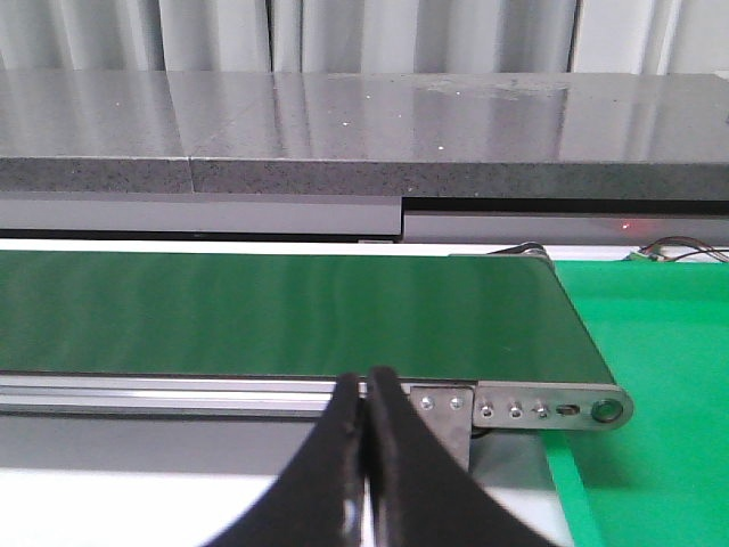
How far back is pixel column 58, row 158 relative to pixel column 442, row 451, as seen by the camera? Measured from the camera, pixel column 58, row 158 sits behind pixel column 442, row 451 by 50.8cm.
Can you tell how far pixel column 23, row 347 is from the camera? The z-distance from the camera to pixel column 23, row 347 is 33.2cm.
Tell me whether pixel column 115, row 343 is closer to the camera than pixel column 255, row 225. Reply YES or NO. YES
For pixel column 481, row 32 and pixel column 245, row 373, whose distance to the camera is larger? Comparing pixel column 481, row 32 with pixel column 245, row 373, the object at greater depth is pixel column 481, row 32.
